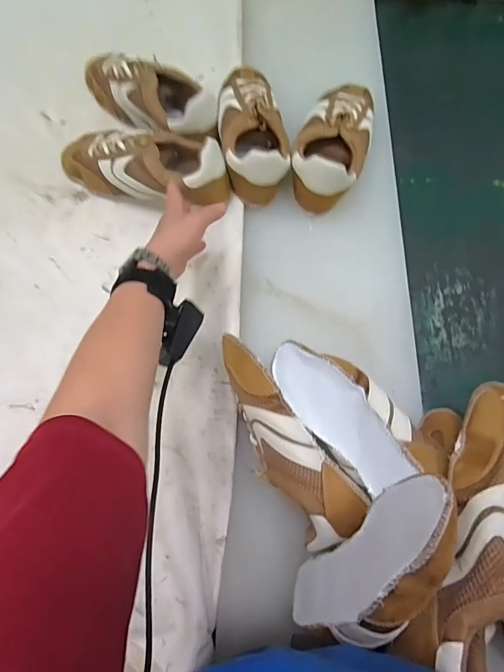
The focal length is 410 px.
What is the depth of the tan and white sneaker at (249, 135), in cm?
59.0
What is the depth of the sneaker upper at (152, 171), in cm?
55.8
